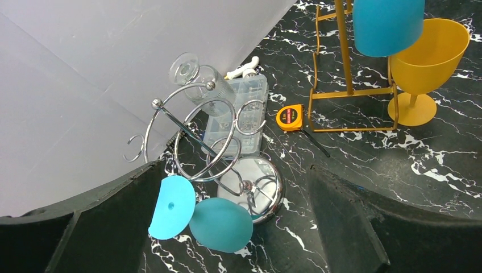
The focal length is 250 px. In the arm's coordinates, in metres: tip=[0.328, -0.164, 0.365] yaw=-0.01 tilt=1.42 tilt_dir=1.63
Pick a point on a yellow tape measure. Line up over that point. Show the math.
Yellow tape measure: pixel (290, 114)
Going straight down, the gripper lands at: (317, 242)
Offset right in the picture ≈ -0.015 m
Offset up in the picture ≈ 0.260 m
Picture right, in the arm's axes = (cos(yaw), sin(yaw)) = (cos(-0.01), sin(-0.01)) = (1.000, -0.010)
Picture up, in the arm's axes = (-sin(yaw), cos(yaw)) = (0.010, 1.000)
Move = offset right × picture right + offset up × picture up = -0.015 × (1.000, -0.010) + 0.260 × (0.010, 1.000) = (-0.012, 0.260) m
New position = tip + move = (0.328, -0.164) + (-0.012, 0.260) = (0.316, 0.096) m
Distance to move = √((-0.012)² + 0.260²) = 0.260 m
Lined up before moving (within 0.02 m)? 0.260 ≥ 0.02, so no
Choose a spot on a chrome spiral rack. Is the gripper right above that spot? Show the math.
Chrome spiral rack: pixel (253, 177)
Going straight down, the gripper lands at: (317, 242)
Offset right in the picture ≈ -0.107 m
Offset up in the picture ≈ 0.130 m
Picture right, in the arm's axes = (cos(yaw), sin(yaw)) = (cos(-0.01), sin(-0.01)) = (1.000, -0.010)
Picture up, in the arm's axes = (-sin(yaw), cos(yaw)) = (0.010, 1.000)
Move = offset right × picture right + offset up × picture up = -0.107 × (1.000, -0.010) + 0.130 × (0.010, 1.000) = (-0.106, 0.131) m
New position = tip + move = (0.328, -0.164) + (-0.106, 0.131) = (0.222, -0.033) m
Distance to move = √((-0.106)² + 0.131²) = 0.169 m
Lined up (within 0.02 m)? 0.169 ≥ 0.02, so no
